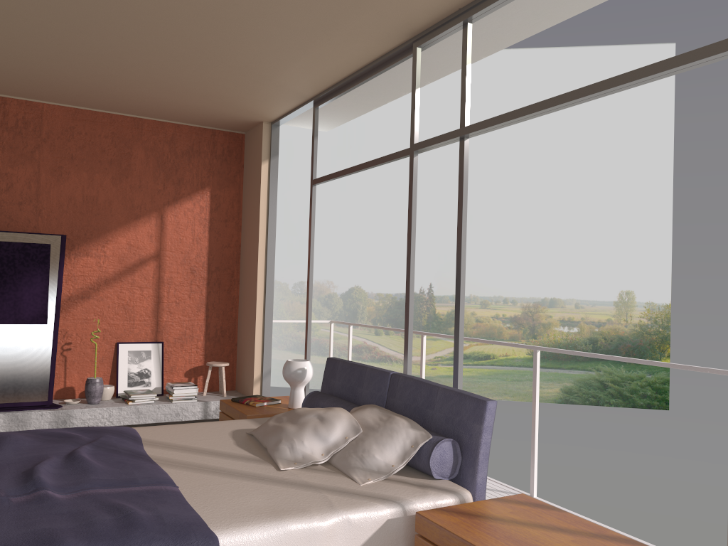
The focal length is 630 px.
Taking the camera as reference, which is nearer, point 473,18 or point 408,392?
point 408,392

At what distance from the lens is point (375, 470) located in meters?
2.87

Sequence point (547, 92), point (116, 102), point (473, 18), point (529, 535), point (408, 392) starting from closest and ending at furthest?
point (529, 535) → point (408, 392) → point (473, 18) → point (116, 102) → point (547, 92)

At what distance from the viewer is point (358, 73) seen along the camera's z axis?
4.96m

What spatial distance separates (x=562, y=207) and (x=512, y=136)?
312 centimetres

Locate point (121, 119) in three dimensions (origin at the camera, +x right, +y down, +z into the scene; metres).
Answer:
(-2.48, -1.57, 6.45)

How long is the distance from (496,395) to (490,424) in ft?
67.1

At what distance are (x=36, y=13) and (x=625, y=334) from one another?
70.0ft

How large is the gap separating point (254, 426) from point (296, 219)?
20.6 m

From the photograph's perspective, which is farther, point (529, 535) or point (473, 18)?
point (473, 18)

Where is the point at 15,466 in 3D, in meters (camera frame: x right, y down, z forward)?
(-1.54, 0.85, 2.79)

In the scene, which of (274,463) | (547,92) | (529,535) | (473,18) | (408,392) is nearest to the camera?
(529,535)

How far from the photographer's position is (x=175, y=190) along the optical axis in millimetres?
6710

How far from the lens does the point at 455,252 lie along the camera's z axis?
2298cm

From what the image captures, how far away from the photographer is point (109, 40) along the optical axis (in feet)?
14.9

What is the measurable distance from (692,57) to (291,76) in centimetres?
334

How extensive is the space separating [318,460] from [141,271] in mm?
4176

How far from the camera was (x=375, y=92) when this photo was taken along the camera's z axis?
551 cm

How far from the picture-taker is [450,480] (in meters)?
3.00

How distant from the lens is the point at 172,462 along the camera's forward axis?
9.93 ft

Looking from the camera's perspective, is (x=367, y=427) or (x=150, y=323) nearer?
(x=367, y=427)

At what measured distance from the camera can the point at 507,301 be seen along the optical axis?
2260 centimetres

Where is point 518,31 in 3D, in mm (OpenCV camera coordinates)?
(1019, -1590, 4153)
